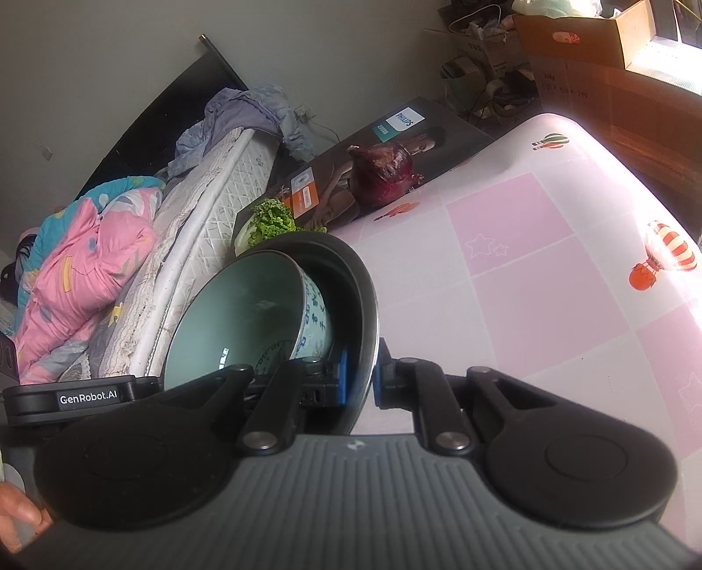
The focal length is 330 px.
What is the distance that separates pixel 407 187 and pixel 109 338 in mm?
665

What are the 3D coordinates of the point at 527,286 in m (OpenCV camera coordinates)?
(0.132, 0.014, 0.228)

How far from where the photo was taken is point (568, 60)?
534 mm

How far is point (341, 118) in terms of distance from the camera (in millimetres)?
1604

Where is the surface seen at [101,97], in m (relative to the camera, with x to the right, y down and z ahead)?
(-1.505, -1.012, 1.300)

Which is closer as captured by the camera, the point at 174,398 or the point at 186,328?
the point at 174,398

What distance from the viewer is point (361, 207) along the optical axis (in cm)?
51.5

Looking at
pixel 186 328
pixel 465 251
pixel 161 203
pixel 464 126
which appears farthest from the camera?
pixel 161 203

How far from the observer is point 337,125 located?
1629 millimetres

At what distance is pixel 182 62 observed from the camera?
1284mm

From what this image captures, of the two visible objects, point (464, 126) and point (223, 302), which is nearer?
point (223, 302)

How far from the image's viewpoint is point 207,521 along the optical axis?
0.034 meters

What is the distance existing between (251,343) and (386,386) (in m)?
0.122

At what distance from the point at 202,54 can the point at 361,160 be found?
1.488 m

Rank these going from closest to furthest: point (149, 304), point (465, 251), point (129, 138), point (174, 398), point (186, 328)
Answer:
point (174, 398)
point (186, 328)
point (465, 251)
point (149, 304)
point (129, 138)

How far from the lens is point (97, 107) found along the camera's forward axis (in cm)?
133.3

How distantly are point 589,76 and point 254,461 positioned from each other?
0.878 m

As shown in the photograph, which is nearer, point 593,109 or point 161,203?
point 593,109

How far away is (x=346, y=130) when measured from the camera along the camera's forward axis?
5.408ft

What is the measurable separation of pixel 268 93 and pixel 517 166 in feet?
4.292

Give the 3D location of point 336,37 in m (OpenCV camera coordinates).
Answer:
(-0.092, -1.120, 1.302)

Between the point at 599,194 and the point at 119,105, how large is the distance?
214.2 centimetres

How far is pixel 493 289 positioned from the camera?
244 millimetres
